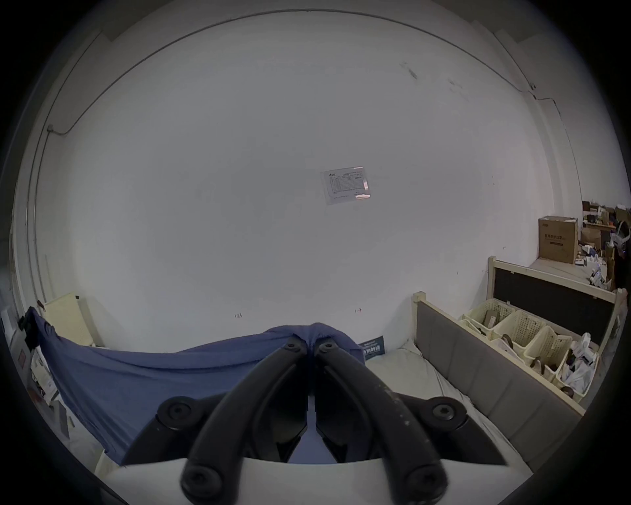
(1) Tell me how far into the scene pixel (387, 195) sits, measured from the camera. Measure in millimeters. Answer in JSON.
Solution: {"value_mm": 882}
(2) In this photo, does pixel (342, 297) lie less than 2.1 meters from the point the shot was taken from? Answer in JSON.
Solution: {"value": true}
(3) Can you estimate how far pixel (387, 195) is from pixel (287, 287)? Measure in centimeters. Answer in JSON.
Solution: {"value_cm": 68.5}
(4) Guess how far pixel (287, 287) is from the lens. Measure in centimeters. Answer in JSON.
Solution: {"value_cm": 87.8}
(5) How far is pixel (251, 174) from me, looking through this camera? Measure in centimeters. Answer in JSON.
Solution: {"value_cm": 78.7}
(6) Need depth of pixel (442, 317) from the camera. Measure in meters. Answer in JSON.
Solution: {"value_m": 0.685}
